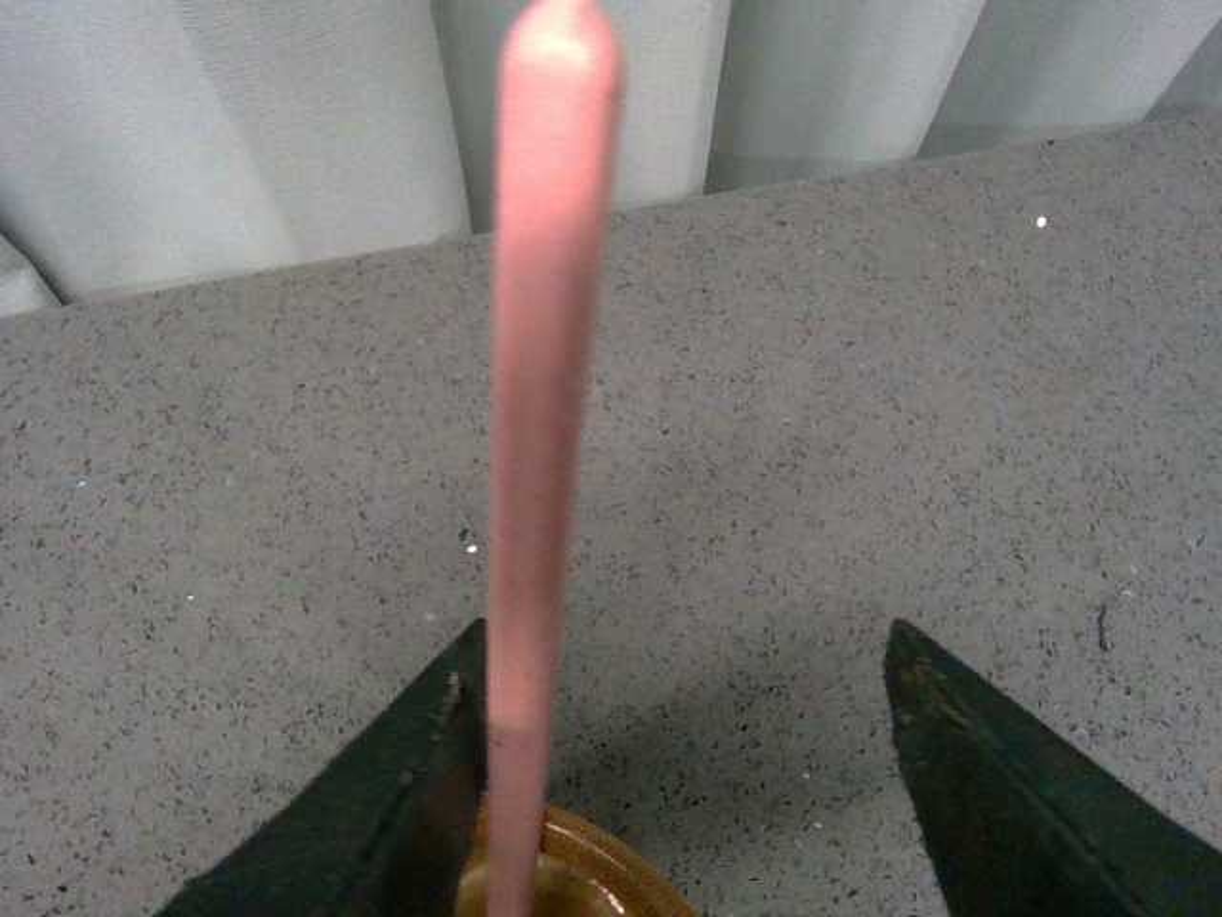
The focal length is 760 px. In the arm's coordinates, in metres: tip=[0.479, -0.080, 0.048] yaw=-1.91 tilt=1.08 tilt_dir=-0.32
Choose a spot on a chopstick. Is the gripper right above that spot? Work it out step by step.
Chopstick: at (550, 383)
Going straight down, the gripper lands at: (645, 803)
Offset right in the image ≈ -0.011 m
Offset up in the image ≈ -0.002 m
Image right, in the arm's axes = (cos(yaw), sin(yaw)) = (cos(-1.91), sin(-1.91)) = (-0.333, -0.943)
Image up, in the arm's axes = (-sin(yaw), cos(yaw)) = (0.943, -0.333)
Move = offset right * image right + offset up * image up = -0.011 * (-0.333, -0.943) + (-0.002) * (0.943, -0.333) = (0.002, 0.011) m
Target = tip + move = (0.479, -0.080) + (0.002, 0.011) = (0.481, -0.069) m
Length of the move = sqrt(0.002^2 + 0.011^2) = 0.011 m
Lined up (within 0.02 m)? 0.011 < 0.02, so yes
